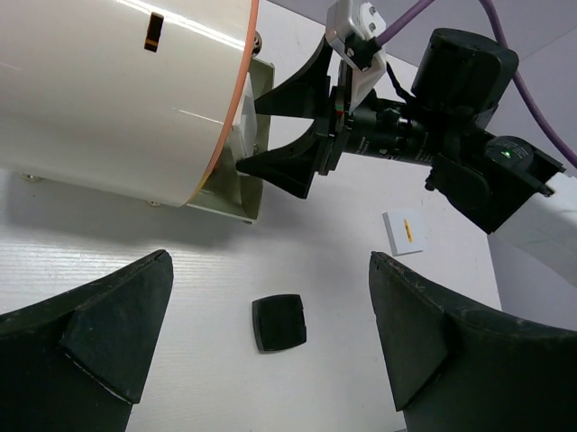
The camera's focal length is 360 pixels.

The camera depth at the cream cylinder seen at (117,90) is 21.7 centimeters.
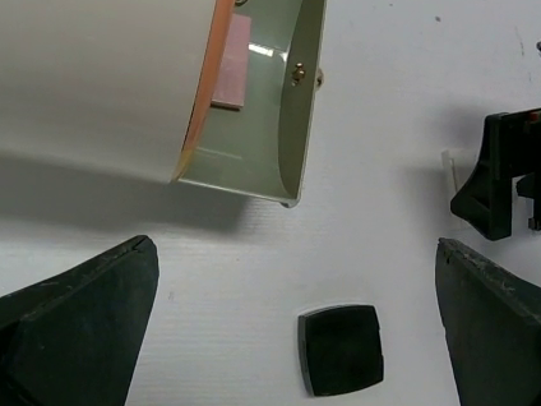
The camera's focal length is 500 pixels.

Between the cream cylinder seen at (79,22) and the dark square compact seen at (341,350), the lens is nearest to the cream cylinder.
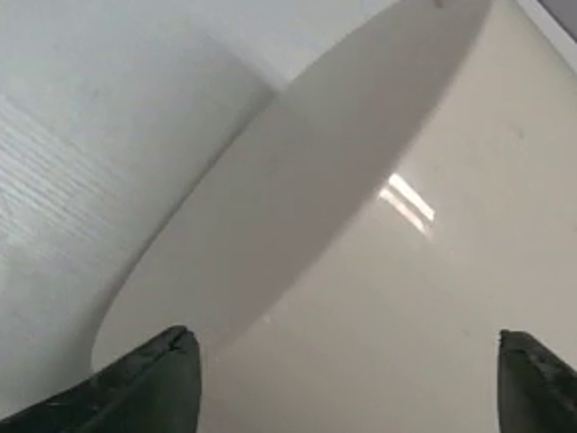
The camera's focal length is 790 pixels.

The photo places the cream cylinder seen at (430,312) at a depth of 24.1 centimeters.
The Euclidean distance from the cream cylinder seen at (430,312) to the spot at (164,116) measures 26.7 centimeters.
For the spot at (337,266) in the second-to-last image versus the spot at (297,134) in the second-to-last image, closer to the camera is the spot at (297,134) in the second-to-last image.
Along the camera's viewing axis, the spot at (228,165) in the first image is 46.2 centimeters out.
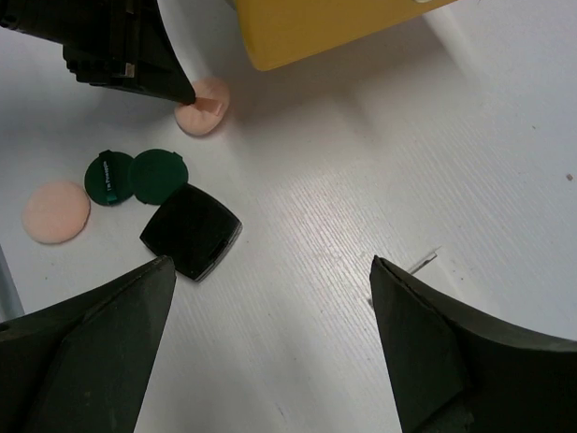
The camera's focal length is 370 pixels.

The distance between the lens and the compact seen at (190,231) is 30.4 centimeters.
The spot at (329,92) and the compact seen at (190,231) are 18.9 centimeters apart.
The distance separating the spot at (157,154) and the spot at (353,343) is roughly 24.0 centimeters.
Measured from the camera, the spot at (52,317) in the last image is 8.3 centimeters away.
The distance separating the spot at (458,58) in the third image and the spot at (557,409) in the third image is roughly 17.9 centimeters.
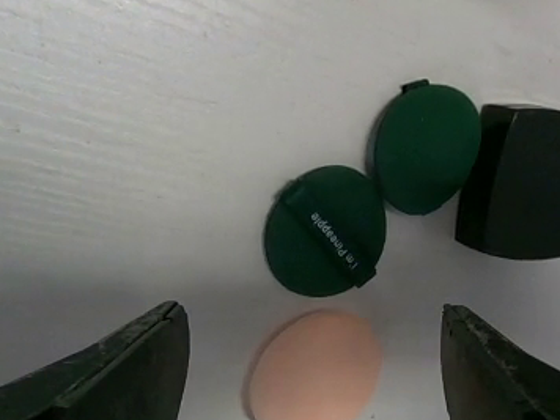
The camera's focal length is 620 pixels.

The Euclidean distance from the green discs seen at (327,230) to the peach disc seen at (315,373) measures 6.1 centimeters.
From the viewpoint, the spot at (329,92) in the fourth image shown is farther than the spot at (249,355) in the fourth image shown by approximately 6.6 centimeters.
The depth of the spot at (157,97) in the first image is 22.5 centimeters.
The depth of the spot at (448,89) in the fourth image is 35.9 centimeters.
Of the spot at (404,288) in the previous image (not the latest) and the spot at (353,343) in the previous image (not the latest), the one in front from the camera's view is the spot at (404,288) in the previous image (not the latest).
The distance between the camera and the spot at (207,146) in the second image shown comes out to 40.9 centimeters.
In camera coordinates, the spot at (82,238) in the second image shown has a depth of 37.3 centimeters.
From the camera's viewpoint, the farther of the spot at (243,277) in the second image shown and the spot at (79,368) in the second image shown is the spot at (243,277) in the second image shown.
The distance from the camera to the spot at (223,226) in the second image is 40.4 centimeters.
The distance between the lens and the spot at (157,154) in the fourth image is 33.7 centimeters.
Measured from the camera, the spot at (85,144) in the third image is 44.4 centimeters away.
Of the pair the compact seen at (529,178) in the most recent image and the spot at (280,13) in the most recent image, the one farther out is the compact seen at (529,178) in the most recent image.
